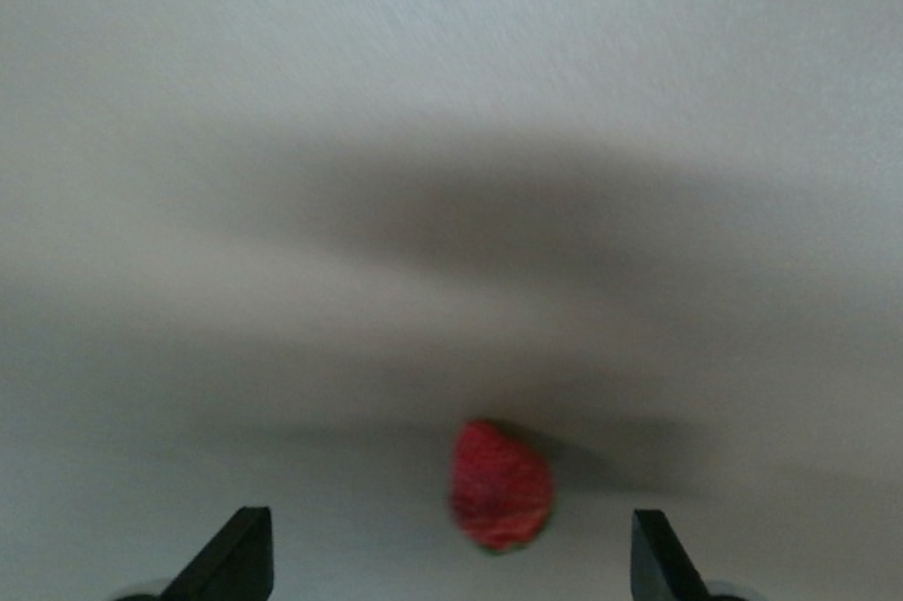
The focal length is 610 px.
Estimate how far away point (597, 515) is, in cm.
20.4
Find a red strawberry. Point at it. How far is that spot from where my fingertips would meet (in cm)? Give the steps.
Where the fingertips would meet: at (453, 522), depth ≈ 16.4 cm
Red strawberry: at (503, 482), depth ≈ 18.1 cm
Forward = object depth - fingertip depth = 18.1 - 16.4 = 1.7 cm
Right of the fingertips ≈ 1.4 cm
Down from the fingertips ≈ -0.6 cm
Distance = sqrt(forward^2 + right^2 + down^2) = sqrt(1.7^2 + 1.4^2 + (-0.6)^2) = 2.3 cm
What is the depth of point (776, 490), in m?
0.20
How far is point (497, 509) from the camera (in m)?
0.18
